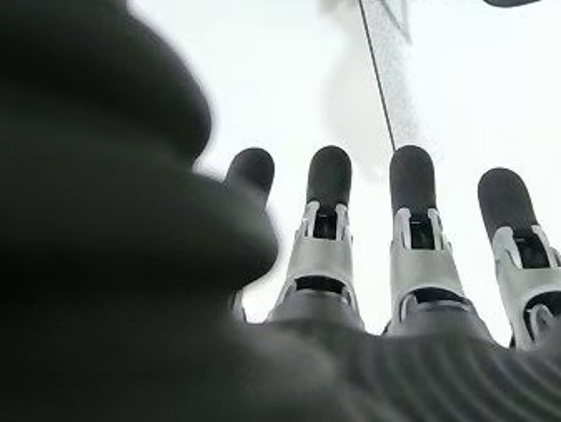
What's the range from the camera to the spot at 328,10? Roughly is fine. 0.43m.
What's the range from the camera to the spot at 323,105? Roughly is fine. 0.42m.
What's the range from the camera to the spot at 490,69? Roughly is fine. 0.54m.
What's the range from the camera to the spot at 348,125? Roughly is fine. 0.46m.
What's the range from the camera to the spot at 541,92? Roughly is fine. 0.53m.
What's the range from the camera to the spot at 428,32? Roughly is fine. 0.55m.
